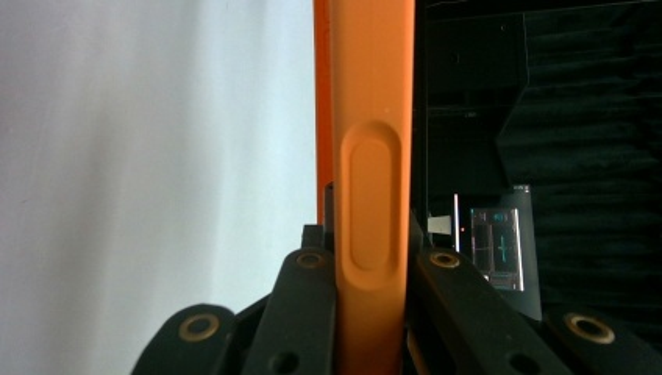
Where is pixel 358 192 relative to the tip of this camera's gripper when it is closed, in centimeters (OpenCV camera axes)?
(-0.4, -0.6, -5.5)

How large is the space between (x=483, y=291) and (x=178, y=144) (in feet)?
0.470

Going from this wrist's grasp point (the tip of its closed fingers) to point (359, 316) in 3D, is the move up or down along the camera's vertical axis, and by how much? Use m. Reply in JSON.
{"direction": "down", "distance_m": 0.018}

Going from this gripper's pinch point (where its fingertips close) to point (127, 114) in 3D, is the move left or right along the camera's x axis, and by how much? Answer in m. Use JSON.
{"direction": "left", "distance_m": 0.087}

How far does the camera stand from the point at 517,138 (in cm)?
204.0

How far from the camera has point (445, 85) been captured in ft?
5.002

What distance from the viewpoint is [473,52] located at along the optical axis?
1.481m

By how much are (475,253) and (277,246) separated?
4.982 feet

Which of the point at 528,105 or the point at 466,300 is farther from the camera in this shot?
the point at 528,105

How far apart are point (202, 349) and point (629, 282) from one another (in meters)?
2.372

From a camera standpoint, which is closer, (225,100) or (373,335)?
(373,335)

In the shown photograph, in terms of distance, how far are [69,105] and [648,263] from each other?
7.980 feet

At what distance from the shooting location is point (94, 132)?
117 mm

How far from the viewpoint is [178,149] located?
158 millimetres

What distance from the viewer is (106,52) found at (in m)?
0.122

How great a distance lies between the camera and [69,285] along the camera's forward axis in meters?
0.109

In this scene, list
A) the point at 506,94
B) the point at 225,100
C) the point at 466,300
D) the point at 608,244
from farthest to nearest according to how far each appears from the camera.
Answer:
the point at 608,244 → the point at 506,94 → the point at 225,100 → the point at 466,300

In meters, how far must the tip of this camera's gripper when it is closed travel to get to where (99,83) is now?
0.101

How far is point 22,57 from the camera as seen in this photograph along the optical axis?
9.7 centimetres

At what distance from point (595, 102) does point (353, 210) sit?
2.505 m

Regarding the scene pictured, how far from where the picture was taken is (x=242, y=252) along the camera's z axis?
21.0 cm

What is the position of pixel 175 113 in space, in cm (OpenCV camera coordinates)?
(-7.1, -3.4, 15.6)

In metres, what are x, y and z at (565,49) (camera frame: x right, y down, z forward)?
(1.444, -0.843, 2.060)

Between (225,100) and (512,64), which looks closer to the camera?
(225,100)

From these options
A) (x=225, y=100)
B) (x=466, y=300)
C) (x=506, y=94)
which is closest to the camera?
(x=466, y=300)

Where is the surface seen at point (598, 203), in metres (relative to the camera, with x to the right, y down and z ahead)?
(1.485, 0.094, 1.861)

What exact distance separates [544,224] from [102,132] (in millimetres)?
2212
